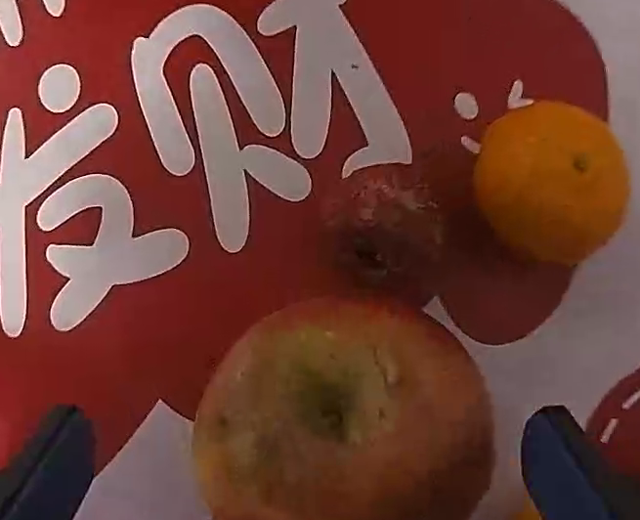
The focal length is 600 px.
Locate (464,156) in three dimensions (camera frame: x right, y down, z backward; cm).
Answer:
(4.0, -2.9, -16.3)

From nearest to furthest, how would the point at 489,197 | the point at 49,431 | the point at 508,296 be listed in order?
1. the point at 49,431
2. the point at 489,197
3. the point at 508,296

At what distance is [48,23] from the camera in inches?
6.81

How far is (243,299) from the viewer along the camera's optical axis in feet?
0.54

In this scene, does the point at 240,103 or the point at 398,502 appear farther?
the point at 240,103

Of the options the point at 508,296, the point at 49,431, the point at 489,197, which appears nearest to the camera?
the point at 49,431

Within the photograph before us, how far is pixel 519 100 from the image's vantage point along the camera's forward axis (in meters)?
0.16

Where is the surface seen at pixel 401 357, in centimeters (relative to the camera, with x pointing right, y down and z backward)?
(1.5, 1.8, -11.3)

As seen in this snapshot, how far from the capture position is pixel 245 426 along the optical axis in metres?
0.11

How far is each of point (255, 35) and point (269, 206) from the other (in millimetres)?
52

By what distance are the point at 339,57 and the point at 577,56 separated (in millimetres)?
72

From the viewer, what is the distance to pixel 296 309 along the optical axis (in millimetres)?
126

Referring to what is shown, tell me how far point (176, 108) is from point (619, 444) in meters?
0.16

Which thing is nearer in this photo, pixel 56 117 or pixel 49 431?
pixel 49 431

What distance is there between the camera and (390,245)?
5.34 inches

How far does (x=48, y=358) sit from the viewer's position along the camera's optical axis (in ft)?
0.55

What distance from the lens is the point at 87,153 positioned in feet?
0.56

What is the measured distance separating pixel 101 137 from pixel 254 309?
0.07 m

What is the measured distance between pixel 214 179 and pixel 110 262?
0.127 feet

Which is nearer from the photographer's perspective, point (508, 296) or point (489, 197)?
point (489, 197)

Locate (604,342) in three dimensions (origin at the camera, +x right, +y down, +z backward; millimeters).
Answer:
(81, 24, -158)

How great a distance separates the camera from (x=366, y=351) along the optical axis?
0.374ft
